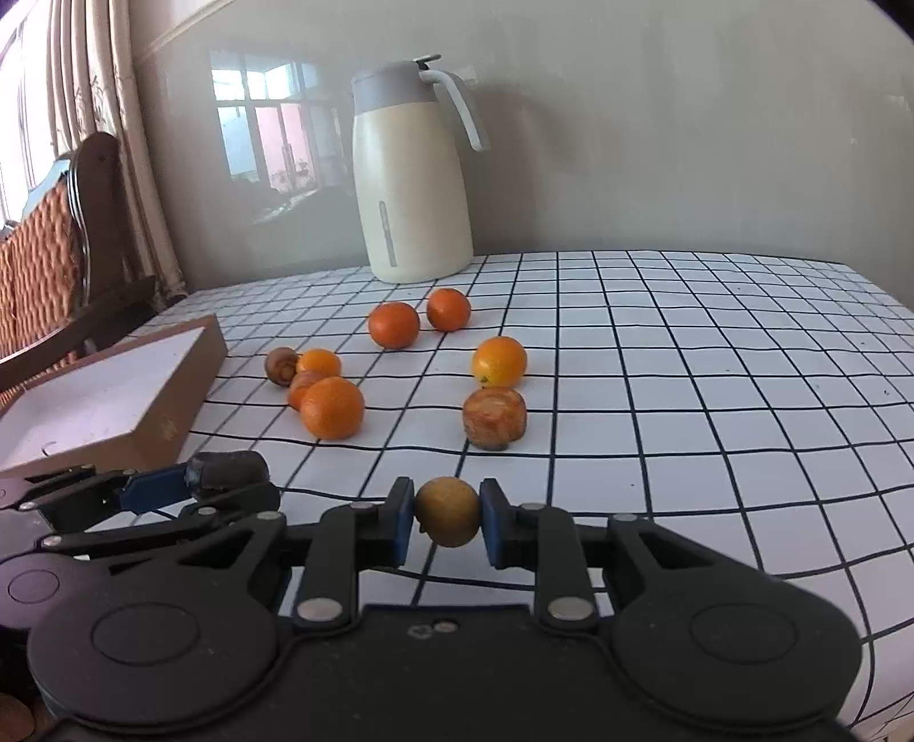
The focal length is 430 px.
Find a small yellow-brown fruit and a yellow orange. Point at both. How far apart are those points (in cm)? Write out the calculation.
Small yellow-brown fruit: pixel (448, 513), depth ~ 11.7 cm
Yellow orange: pixel (498, 362), depth ~ 26.0 cm
Offset across the image ~ 6.0 cm
Depth offset = 26.0 - 11.7 = 14.3 cm
Straight-line distance = sqrt(offset across the image**2 + depth offset**2) = sqrt(6.0**2 + 14.3**2) = 15.5 cm
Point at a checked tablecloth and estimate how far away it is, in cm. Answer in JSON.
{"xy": [685, 400], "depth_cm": 23.2}
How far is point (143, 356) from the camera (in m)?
0.376
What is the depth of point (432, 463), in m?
0.223
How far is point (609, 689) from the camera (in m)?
0.040
